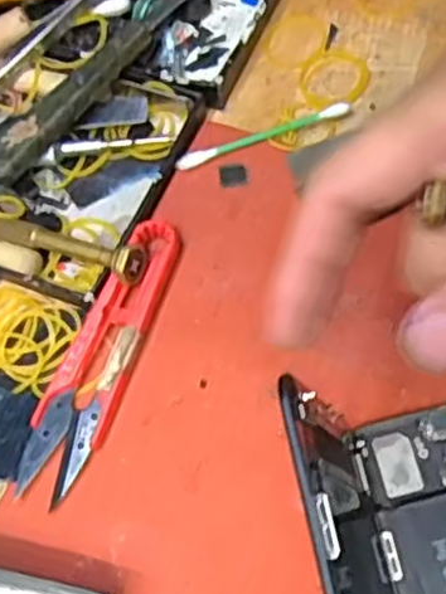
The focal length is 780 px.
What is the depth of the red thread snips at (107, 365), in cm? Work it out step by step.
Endpoints: (158, 220), (20, 495)
Actual size: about 10.7 cm
Size in the image = sqrt((158 - 20)^2 + (495 - 220)^2) = 308 px
Distance = focal length * actual size / size in the image = 780 * 10.7 / 308 = 27.1 cm
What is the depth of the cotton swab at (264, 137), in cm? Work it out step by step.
Endpoints: (176, 166), (352, 107)
Actual size: about 7.4 cm
Size in the image = sqrt((352 - 176)^2 + (166 - 107)^2) = 186 px
Distance = focal length * actual size / size in the image = 780 * 7.4 / 186 = 31.0 cm
